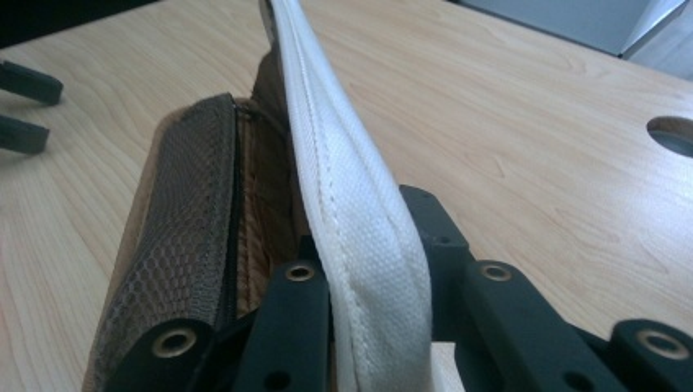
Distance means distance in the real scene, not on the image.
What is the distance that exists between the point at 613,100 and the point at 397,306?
0.33m

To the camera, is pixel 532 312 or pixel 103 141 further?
pixel 103 141

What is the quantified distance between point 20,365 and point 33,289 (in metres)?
0.04

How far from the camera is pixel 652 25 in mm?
1515

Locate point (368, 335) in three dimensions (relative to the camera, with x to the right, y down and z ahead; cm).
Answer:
(0.4, 2.8, 7.0)

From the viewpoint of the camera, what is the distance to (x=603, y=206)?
0.22m

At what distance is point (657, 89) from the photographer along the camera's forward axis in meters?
0.30

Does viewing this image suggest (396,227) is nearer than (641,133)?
Yes

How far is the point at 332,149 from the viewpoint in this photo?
83 millimetres

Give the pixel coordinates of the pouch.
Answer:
(183,237)

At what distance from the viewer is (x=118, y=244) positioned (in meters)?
0.21

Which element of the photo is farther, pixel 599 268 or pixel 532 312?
pixel 599 268

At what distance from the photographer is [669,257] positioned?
198 mm

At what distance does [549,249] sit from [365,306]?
17.5cm

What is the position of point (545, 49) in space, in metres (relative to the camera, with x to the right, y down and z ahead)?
(0.200, -0.146, 0.354)

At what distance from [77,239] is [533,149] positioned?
12.29 inches

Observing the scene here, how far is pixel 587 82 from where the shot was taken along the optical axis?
1.029 ft

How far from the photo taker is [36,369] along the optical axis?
169mm
